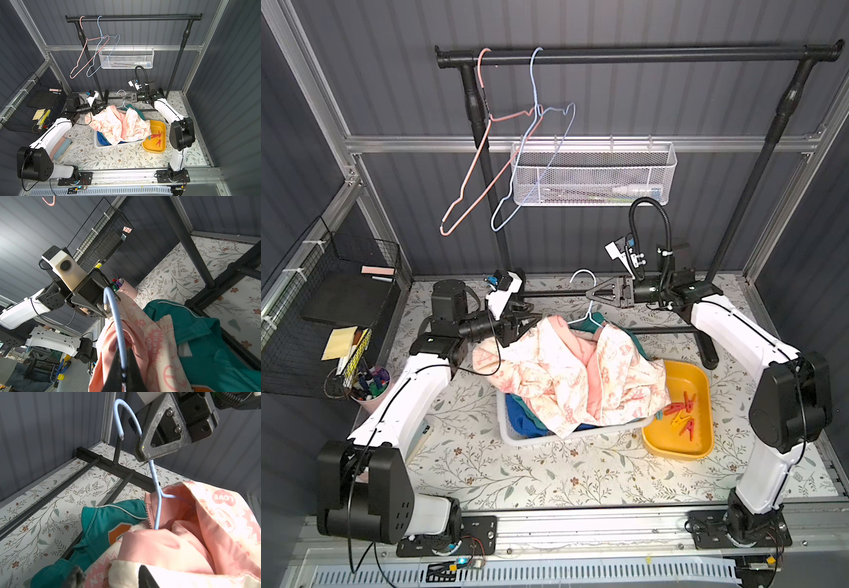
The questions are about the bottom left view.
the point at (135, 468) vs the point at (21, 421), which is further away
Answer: The point at (135, 468)
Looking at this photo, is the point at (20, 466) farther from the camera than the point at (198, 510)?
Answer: Yep
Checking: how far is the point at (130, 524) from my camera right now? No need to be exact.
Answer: ~31 cm
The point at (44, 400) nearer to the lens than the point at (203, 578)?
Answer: Nope
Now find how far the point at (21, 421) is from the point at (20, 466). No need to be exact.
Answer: ~13 cm
